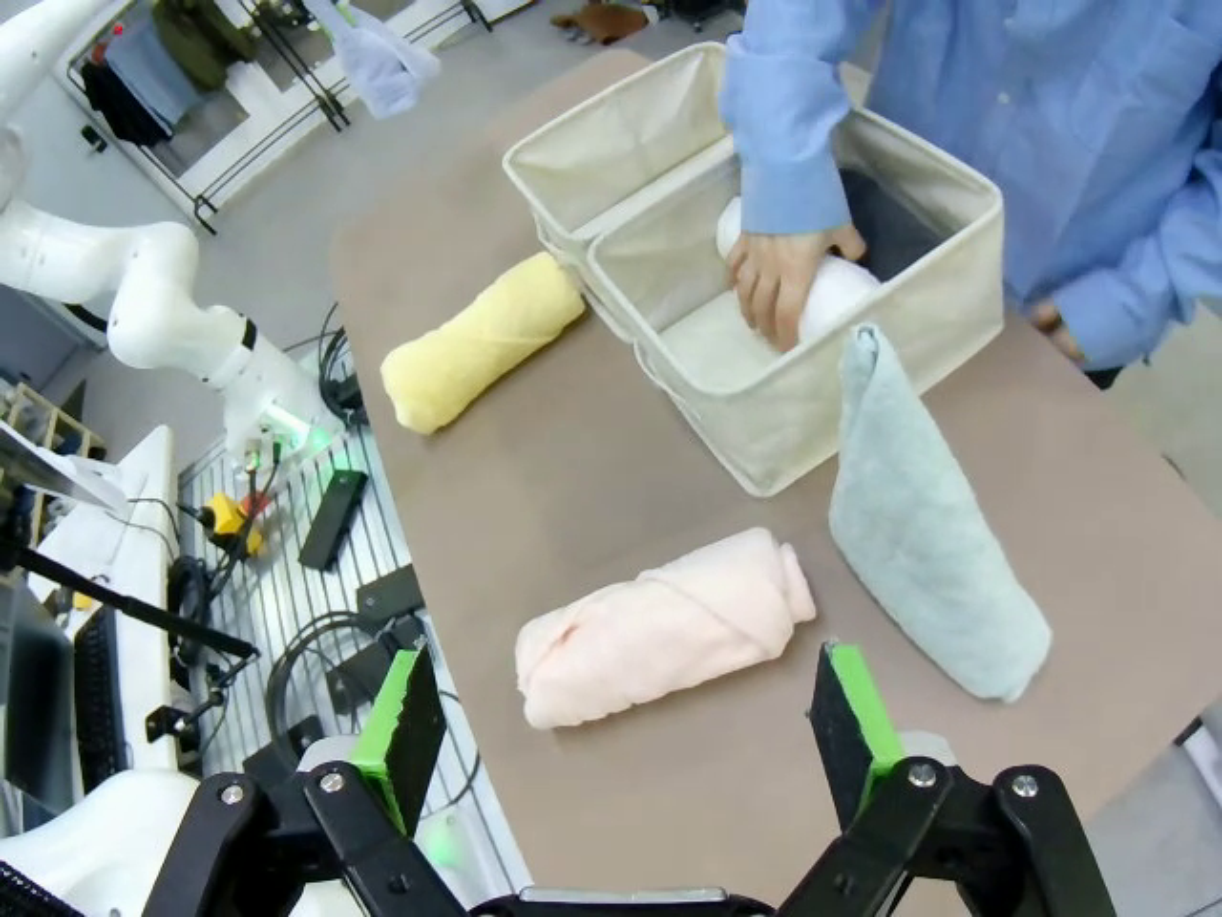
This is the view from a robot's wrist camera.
Measured across, the yellow roll near [434, 373] comes to eight centimetres.
Measured along its longest side, the pink roll near [707, 616] is about twenty-one centimetres.
For the pink roll near [707, 616], the width is eight centimetres.
